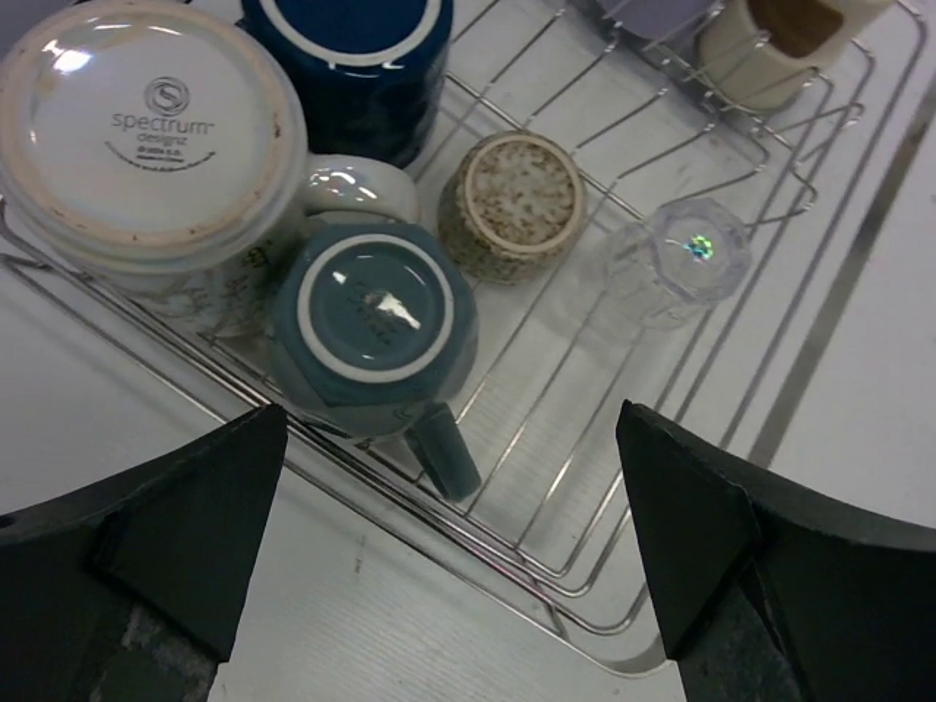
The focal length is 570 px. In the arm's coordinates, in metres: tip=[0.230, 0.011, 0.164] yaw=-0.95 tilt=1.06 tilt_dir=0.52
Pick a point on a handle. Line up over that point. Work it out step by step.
Handle: at (433, 439)
Going straight down, the gripper lands at: (417, 459)
Offset right in the image: about 0.005 m
Offset up in the image: about 0.007 m
Image right, in the arm's axes = (cos(yaw), sin(yaw)) = (cos(-0.95), sin(-0.95)) = (0.582, -0.813)
Image up, in the arm's axes = (-sin(yaw), cos(yaw)) = (0.813, 0.582)
Move = offset right * image right + offset up * image up = 0.005 * (0.582, -0.813) + 0.007 * (0.813, 0.582) = (0.009, 0.000) m
Goal = tip + move = (0.230, 0.011) + (0.009, 0.000) = (0.239, 0.011) m
Distance to move = sqrt(0.009^2 + 0.000^2) = 0.009 m
Already lined up (within 0.02 m)? 0.009 < 0.02, so yes
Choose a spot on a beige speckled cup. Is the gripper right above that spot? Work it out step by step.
Beige speckled cup: at (512, 205)
Going straight down, the gripper lands at: (417, 459)
Offset right in the image: about 0.043 m
Offset up in the image: about 0.119 m
Image right, in the arm's axes = (cos(yaw), sin(yaw)) = (cos(-0.95), sin(-0.95)) = (0.582, -0.813)
Image up, in the arm's axes = (-sin(yaw), cos(yaw)) = (0.813, 0.582)
Move = offset right * image right + offset up * image up = 0.043 * (0.582, -0.813) + 0.119 * (0.813, 0.582) = (0.122, 0.034) m
Goal = tip + move = (0.230, 0.011) + (0.122, 0.034) = (0.352, 0.045) m
Distance to move = sqrt(0.122^2 + 0.034^2) = 0.127 m
Lined up (within 0.02 m)? 0.127 >= 0.02, so no
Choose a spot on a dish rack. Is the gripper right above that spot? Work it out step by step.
Dish rack: at (544, 541)
Going straight down, the gripper lands at: (417, 459)
Offset right in the image: about 0.079 m
Offset up in the image: about -0.041 m
Image right, in the arm's axes = (cos(yaw), sin(yaw)) = (cos(-0.95), sin(-0.95)) = (0.582, -0.813)
Image up, in the arm's axes = (-sin(yaw), cos(yaw)) = (0.813, 0.582)
Move = offset right * image right + offset up * image up = 0.079 * (0.582, -0.813) + (-0.041) * (0.813, 0.582) = (0.013, -0.088) m
Goal = tip + move = (0.230, 0.011) + (0.013, -0.088) = (0.243, -0.077) m
Distance to move = sqrt(0.013^2 + (-0.088)^2) = 0.089 m
Lined up (within 0.02 m)? 0.089 >= 0.02, so no
